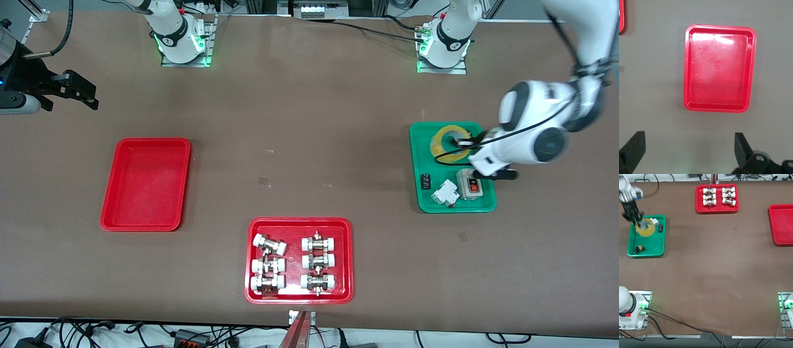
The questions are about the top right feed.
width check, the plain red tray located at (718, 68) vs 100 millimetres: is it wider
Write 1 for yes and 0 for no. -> 1
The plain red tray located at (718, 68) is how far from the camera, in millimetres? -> 607
